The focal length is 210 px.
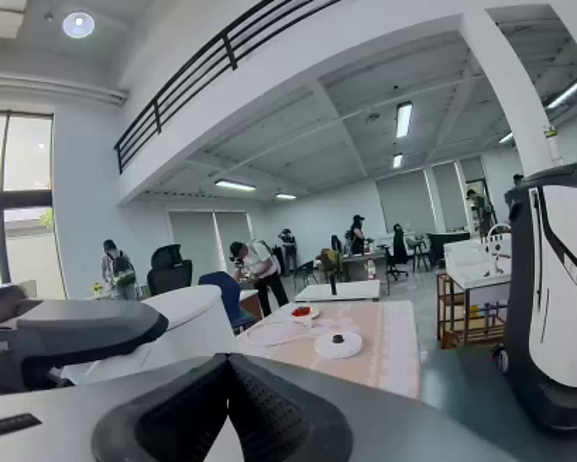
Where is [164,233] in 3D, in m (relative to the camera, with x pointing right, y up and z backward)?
(-2.694, -0.030, -4.133)

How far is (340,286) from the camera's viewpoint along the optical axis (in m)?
2.028

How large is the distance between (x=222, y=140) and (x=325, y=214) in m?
3.557

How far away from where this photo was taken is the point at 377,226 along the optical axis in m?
5.659

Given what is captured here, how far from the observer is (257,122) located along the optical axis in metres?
2.772

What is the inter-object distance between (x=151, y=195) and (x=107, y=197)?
983 millimetres

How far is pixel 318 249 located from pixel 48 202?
20.326 feet

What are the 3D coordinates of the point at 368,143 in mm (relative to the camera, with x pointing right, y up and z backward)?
(1716, 1797, -4410)

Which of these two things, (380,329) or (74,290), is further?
(74,290)

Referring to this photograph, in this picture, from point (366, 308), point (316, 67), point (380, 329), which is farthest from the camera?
point (316, 67)

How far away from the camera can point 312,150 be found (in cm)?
423.1

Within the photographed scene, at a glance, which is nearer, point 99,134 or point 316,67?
point 316,67

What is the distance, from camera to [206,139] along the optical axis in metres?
2.291

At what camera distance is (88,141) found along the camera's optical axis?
2.865 metres

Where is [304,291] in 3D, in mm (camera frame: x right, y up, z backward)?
(166, -592, -2091)

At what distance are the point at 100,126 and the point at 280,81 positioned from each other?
4076 millimetres

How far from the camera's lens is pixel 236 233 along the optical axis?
226.21 inches

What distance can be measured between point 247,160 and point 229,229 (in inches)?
107.69

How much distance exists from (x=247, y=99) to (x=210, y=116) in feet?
1.618

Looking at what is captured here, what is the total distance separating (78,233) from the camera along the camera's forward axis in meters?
2.572

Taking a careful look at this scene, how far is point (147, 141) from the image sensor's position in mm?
2942

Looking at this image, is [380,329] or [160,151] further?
[160,151]

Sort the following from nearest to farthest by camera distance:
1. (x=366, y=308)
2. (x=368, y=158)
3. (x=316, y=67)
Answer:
1. (x=366, y=308)
2. (x=316, y=67)
3. (x=368, y=158)
